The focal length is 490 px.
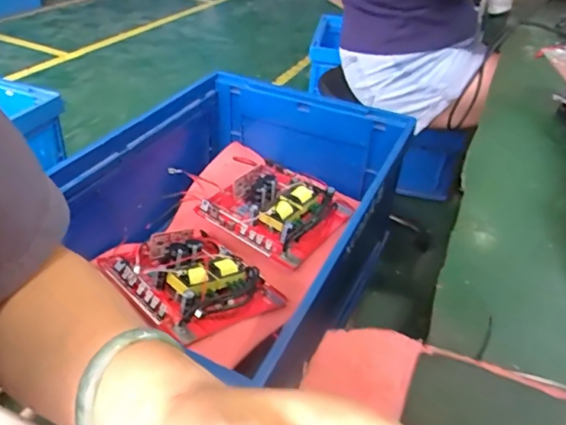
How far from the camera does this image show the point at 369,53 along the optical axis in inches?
41.20

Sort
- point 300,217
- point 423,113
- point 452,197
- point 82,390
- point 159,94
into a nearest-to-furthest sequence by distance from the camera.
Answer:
point 82,390
point 300,217
point 423,113
point 452,197
point 159,94

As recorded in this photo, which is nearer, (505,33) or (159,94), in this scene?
(505,33)

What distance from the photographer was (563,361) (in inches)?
10.29

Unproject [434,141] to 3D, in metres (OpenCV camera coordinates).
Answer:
(0.453, -0.214, 1.475)

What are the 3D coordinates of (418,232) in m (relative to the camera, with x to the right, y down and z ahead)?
(0.416, 0.061, 1.502)

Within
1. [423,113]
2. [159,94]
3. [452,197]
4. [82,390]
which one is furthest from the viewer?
[159,94]

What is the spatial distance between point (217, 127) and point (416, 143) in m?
0.869

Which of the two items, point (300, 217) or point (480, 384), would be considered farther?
point (300, 217)

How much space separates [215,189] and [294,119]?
0.182m

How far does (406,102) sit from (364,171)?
12.11 inches

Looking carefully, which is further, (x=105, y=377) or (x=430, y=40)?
(x=430, y=40)

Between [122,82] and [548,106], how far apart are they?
78.26 inches

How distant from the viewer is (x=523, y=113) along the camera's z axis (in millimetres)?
507

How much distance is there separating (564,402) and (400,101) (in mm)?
926

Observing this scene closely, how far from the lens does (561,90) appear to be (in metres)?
0.489

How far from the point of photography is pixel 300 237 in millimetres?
728

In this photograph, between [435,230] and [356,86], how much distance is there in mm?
629

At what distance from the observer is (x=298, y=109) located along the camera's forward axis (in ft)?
2.640

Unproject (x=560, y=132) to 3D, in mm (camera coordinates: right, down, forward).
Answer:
(256, -74, 456)

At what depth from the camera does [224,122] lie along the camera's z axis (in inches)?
34.85

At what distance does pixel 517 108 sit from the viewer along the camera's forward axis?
519 mm

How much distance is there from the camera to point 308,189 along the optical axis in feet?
2.581
